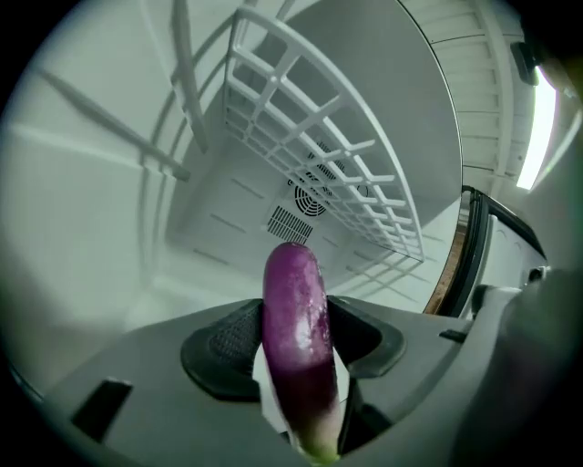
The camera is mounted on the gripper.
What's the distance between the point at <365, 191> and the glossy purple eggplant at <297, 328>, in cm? 33.9 cm.
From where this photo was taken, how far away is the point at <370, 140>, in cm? 20.5 cm.
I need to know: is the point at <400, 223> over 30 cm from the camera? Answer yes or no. No.
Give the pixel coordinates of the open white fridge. <209, 219>
